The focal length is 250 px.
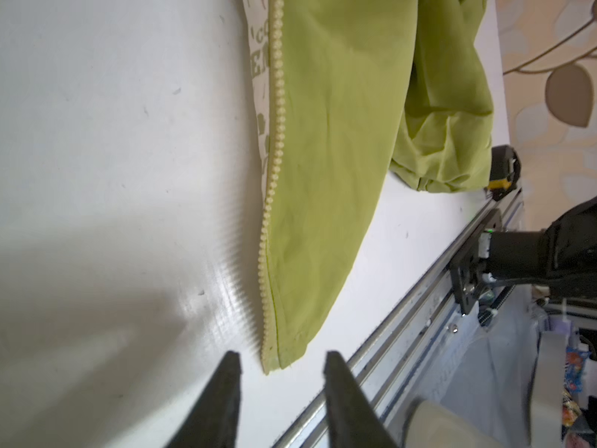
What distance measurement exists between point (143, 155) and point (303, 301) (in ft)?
0.347

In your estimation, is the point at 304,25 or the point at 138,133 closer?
the point at 138,133

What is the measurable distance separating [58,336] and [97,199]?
0.164 feet

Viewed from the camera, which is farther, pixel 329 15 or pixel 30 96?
pixel 329 15

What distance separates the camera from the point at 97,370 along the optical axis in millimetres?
95

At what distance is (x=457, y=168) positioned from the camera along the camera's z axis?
0.671ft

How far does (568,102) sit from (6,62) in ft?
2.417

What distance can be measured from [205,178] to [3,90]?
0.073 meters

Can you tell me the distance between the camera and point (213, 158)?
12.6cm

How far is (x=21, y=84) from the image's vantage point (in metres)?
0.082

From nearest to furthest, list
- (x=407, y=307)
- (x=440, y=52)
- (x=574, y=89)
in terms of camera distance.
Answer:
(x=440, y=52), (x=407, y=307), (x=574, y=89)

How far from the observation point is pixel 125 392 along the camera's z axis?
0.330ft

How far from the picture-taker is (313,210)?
5.55 inches

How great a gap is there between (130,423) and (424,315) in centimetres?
26.3

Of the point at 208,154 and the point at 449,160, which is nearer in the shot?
the point at 208,154

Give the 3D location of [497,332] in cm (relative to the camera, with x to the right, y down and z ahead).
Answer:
(31.6, 16.3, 42.0)

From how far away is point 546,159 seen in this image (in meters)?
0.532

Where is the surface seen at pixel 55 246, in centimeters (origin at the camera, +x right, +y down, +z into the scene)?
(-9.0, 0.8, 8.7)

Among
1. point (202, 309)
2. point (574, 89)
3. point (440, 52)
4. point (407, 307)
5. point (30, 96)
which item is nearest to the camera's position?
point (30, 96)

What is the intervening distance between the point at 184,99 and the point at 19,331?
0.351 feet

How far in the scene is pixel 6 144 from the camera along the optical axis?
0.080 metres

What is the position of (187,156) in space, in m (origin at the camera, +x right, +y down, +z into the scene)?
(-0.054, -0.030, 0.118)

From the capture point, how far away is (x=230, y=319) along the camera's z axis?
131mm
